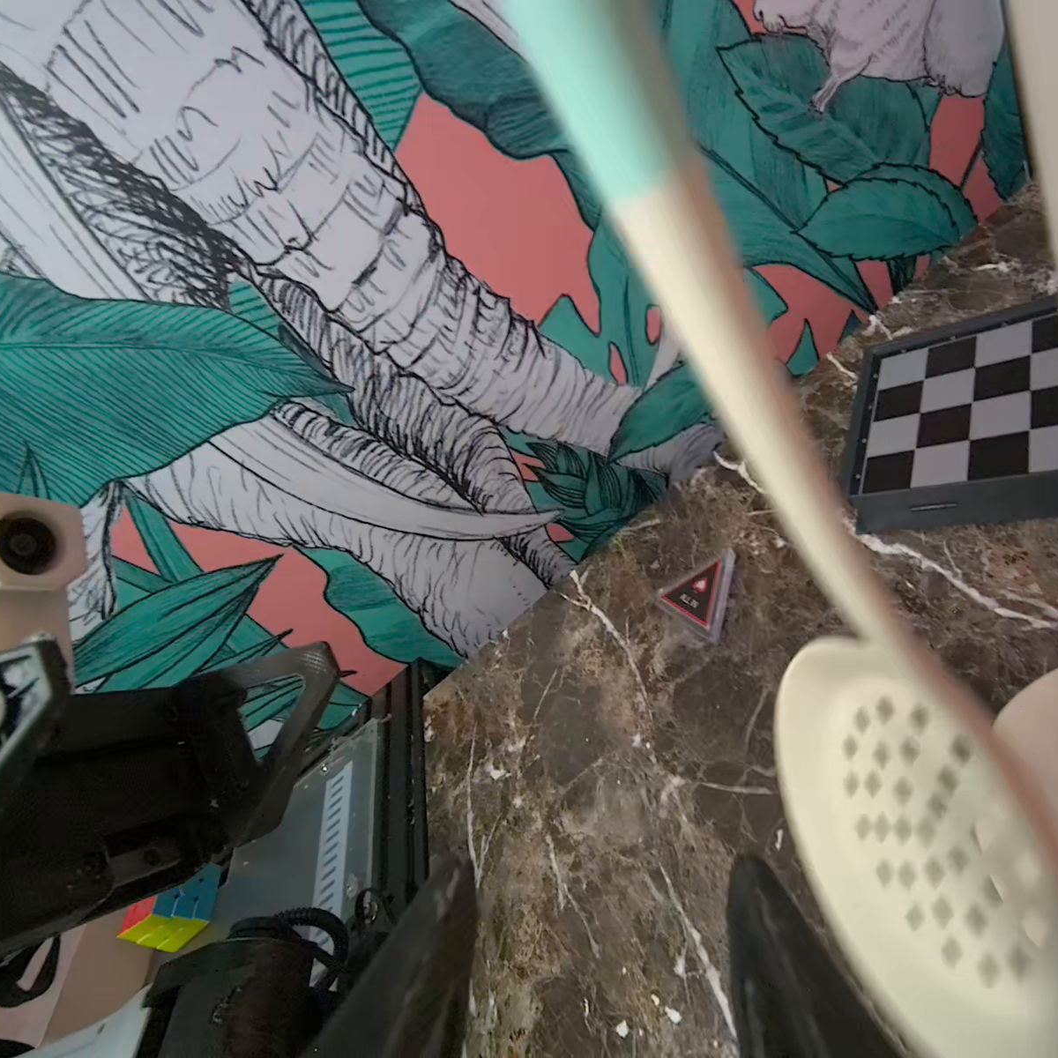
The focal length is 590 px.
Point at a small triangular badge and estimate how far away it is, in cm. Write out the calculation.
Pixel: (699, 597)
Opposite edges: (686, 619), (733, 554)
Size in pixels = √((733 - 686)² + (619 - 554)²) = 80 px
Physical size ≈ 5.6 cm
Depth = focal length × physical size / size in pixels = 590 × 5.6 / 80 = 41.3 cm
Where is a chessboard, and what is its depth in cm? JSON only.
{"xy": [969, 446], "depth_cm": 32.7}
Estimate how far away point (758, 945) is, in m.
0.076
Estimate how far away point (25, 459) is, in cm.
42.8
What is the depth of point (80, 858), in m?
0.183
